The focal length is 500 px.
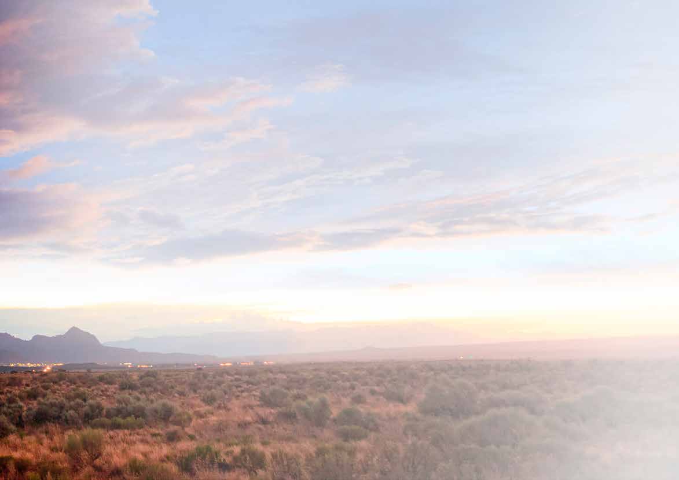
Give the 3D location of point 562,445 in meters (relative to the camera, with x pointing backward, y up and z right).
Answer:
(-13.04, -5.40, 5.86)

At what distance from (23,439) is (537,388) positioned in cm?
2306

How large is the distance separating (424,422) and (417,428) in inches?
47.4

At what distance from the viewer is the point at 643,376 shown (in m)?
32.9

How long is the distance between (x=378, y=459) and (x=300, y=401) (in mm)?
11724

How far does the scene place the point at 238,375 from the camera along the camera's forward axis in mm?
46188

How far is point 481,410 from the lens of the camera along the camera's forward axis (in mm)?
19562

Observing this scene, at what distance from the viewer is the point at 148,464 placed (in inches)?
438

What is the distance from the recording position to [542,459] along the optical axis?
11.6 metres

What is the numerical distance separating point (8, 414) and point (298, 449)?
13165mm

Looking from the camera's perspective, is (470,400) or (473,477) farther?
(470,400)

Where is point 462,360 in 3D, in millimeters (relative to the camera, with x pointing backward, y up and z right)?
(-76562, -18647, 18960)

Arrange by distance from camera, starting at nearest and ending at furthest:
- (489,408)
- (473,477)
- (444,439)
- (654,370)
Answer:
1. (473,477)
2. (444,439)
3. (489,408)
4. (654,370)

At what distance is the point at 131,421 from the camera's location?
58.6ft

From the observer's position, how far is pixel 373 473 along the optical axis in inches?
401

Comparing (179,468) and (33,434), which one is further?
(33,434)

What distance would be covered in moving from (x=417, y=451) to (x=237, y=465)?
4.19 metres

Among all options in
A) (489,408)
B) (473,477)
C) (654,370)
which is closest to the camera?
(473,477)

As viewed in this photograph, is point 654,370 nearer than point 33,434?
No

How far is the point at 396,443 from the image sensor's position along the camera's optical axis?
41.5ft

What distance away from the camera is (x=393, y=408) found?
22312 mm

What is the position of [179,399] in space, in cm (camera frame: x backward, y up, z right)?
(-2684, -867, -865)

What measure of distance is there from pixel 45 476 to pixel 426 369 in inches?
1578
